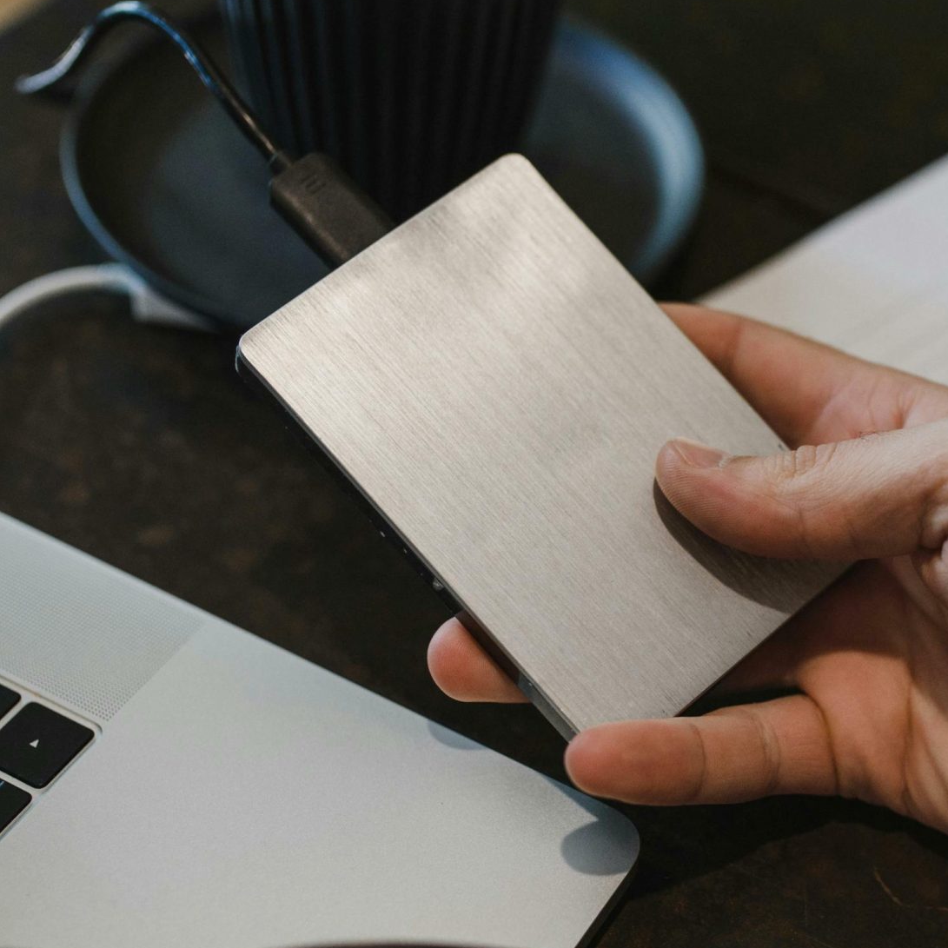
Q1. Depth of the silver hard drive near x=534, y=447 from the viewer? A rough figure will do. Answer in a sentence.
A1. The silver hard drive near x=534, y=447 has a depth from the camera of 35 cm.

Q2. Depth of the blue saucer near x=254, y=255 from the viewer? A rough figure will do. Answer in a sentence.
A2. The blue saucer near x=254, y=255 has a depth from the camera of 43 cm.

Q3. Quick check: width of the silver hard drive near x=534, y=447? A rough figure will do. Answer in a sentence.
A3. In reality, the silver hard drive near x=534, y=447 is 7 cm wide.

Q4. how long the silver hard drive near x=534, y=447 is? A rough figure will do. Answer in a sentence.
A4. A ruler laid along the silver hard drive near x=534, y=447 would read about 11 cm.

